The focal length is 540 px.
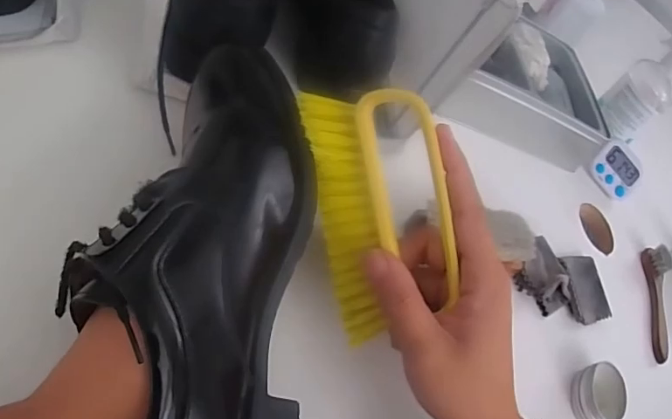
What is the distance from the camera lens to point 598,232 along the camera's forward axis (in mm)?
556

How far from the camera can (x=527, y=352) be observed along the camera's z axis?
42.9 centimetres

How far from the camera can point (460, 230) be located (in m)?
0.28

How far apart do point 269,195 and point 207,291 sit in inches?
2.53

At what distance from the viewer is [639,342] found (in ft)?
1.61

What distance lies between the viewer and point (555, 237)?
513 millimetres

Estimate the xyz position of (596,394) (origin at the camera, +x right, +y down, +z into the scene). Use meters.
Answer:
(0.241, 0.147, 0.418)

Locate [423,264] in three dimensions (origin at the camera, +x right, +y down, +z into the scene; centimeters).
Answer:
(5.3, 3.1, 31.7)

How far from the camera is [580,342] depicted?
44.7 cm

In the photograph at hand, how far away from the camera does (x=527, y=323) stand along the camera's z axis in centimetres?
44.2

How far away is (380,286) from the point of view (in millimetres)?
278

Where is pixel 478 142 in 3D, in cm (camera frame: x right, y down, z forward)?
(14.8, -7.0, 53.3)

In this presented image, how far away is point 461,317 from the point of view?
271mm
